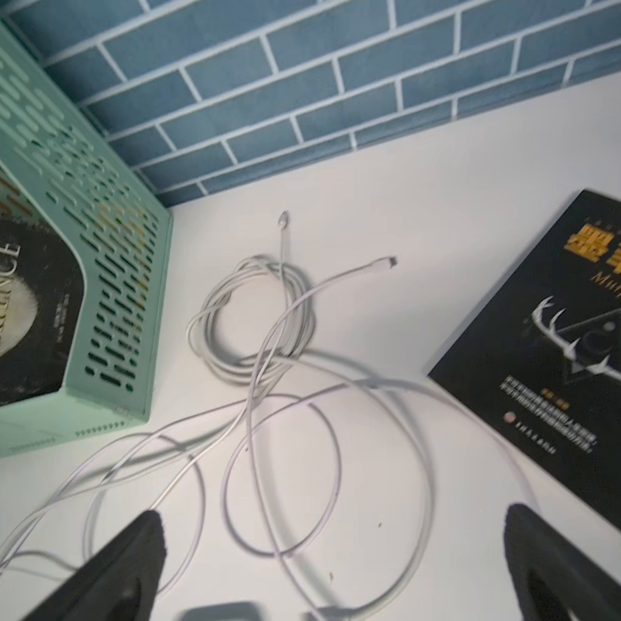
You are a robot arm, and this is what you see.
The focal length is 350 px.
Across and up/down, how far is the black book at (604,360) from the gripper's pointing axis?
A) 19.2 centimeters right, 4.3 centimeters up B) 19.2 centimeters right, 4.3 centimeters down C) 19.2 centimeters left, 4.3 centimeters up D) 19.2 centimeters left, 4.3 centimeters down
B
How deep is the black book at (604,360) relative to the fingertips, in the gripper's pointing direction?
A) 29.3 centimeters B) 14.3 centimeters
B
